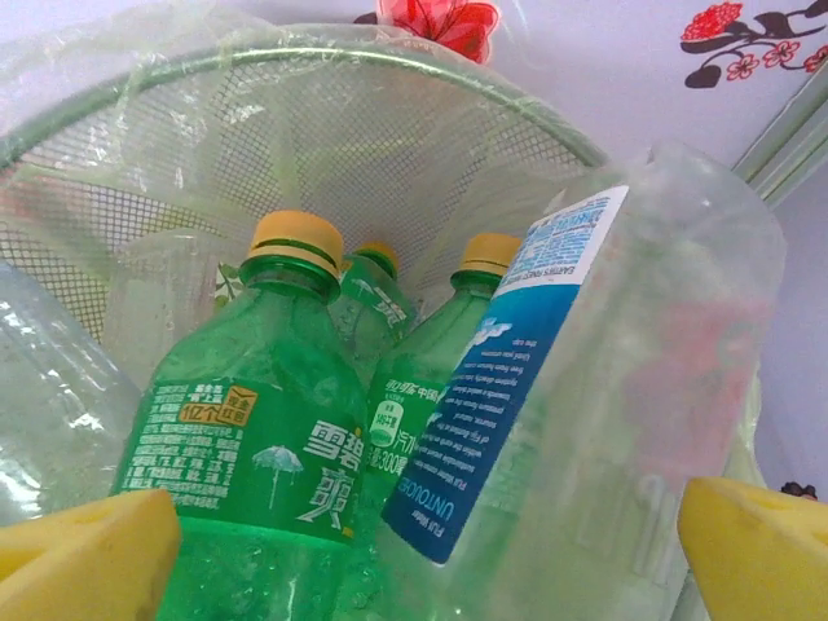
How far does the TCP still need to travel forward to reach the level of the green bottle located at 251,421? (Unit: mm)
32 mm
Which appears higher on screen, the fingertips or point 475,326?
point 475,326
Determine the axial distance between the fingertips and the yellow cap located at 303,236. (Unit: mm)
84 mm
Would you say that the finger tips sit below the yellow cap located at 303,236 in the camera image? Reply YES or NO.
YES
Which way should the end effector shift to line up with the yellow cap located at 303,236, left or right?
left
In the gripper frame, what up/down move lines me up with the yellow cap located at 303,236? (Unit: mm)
27 mm up
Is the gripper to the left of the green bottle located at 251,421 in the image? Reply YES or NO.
NO
